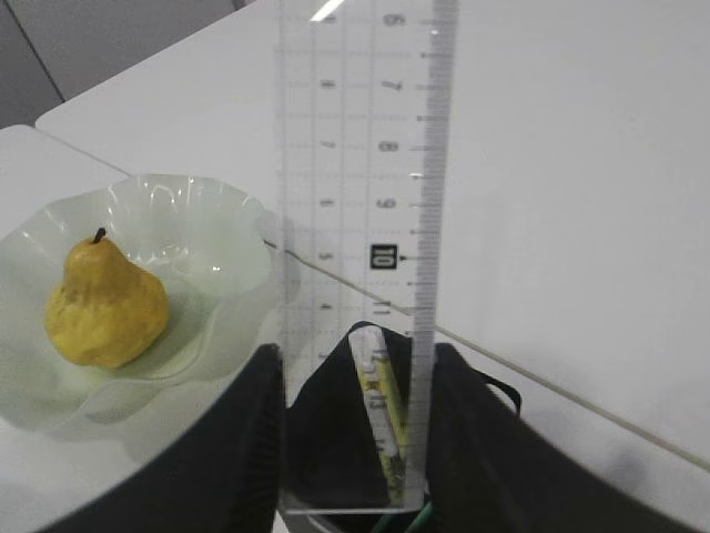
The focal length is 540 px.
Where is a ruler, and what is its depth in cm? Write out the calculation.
Pixel: (366, 66)
Edge pixels: (278, 253), (437, 256)
Size in pixels = √((437 - 278)² + (256 - 253)²) = 159 px
Actual size ≈ 3.0 cm
Distance = focal length · actual size / size in pixels = 540 · 3.0 / 159 = 10.2 cm
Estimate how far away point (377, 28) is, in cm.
9.1
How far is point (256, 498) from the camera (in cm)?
8.4
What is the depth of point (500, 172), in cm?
46.0
